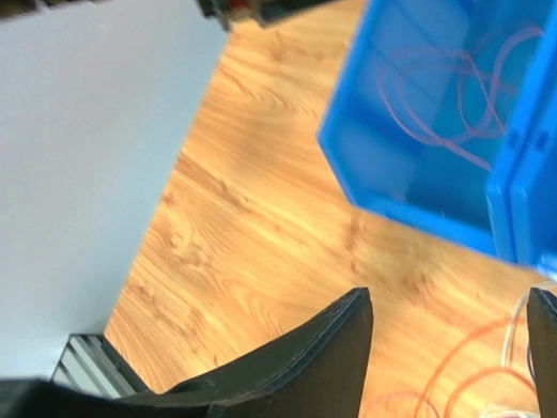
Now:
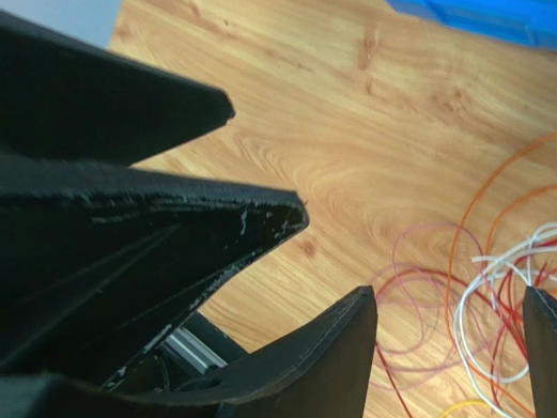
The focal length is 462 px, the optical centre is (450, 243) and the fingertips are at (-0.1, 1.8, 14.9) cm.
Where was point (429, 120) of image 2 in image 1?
[399, 298]
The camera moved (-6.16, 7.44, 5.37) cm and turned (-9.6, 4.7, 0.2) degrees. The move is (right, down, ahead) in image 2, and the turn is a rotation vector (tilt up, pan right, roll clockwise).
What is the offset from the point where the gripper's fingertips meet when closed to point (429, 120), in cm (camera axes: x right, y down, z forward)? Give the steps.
In image 1: (399, 298)
Lens distortion: small
Corrected for the turn = (399, 298) rotated by (9.6, -4.7, -0.2) degrees = (361, 221)
Parallax in y = 221 − 120 = 101 px
Pixels from centre = 221 − 243 = -22 px
Depth = (focal length × move down − pixels from centre × move ahead) ÷ parallax = (462 × 7.44 − (-22) × 5.37) ÷ 101 = (3437.28 − (-118.14)) ÷ 101 = 3555.42 ÷ 101 = 35.2 cm
Right of the camera = (x − centre x) × depth ÷ focal length = (429 − 450) × 35.2 ÷ 462 = -1.6 cm
Down from the camera = (y − centre y) × depth ÷ focal length = (120 − 243) × 35.2 ÷ 462 = -9.4 cm
Offset = (right, down, depth) − fingertips = (-1.6, -9.4, 35.2) − (-0.1, 1.8, 14.9) = (-1.5, -11.2, 20.3) cm
Is that point where the fingertips would close? no
